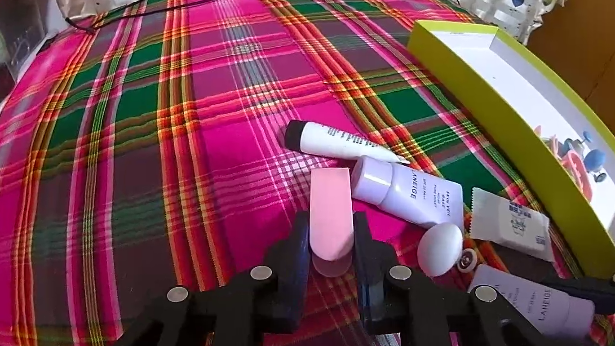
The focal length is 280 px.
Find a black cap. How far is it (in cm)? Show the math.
Pixel: (295, 135)
Opposite edges: (291, 149), (296, 120)
Size in pixels = √((296 − 291)² + (149 − 120)²) = 29 px
Real size ≈ 1.7 cm
Depth = focal length × real size / size in pixels = 280 × 1.7 / 29 = 16.4 cm
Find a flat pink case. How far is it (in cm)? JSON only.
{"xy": [331, 198], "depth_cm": 11.8}
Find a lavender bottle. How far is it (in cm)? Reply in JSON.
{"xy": [407, 193], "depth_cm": 13.1}
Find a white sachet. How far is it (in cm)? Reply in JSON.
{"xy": [511, 224], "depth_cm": 13.6}
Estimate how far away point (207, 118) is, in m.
0.171
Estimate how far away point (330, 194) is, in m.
0.119
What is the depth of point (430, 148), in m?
0.179
